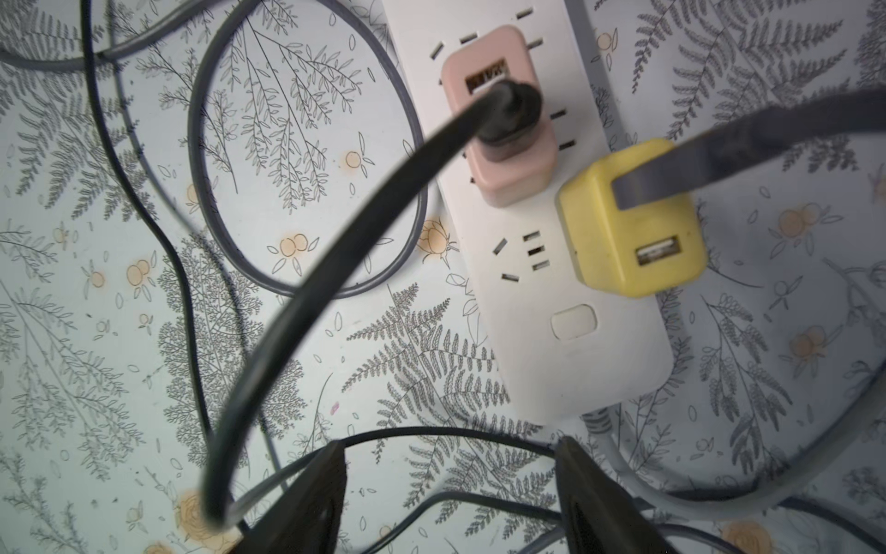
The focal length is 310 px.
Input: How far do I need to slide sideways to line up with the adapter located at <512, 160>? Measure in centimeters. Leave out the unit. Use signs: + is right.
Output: +1.8
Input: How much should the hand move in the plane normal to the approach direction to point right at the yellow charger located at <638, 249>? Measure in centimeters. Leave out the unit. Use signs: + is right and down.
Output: +5.4, -5.5
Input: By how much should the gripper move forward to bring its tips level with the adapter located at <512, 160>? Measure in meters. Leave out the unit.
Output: 0.033
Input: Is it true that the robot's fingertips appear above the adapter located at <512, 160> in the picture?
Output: no
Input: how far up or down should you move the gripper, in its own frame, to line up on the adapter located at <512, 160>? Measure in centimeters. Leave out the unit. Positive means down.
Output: -7.6
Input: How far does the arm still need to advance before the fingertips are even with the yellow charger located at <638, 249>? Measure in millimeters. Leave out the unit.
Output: 22
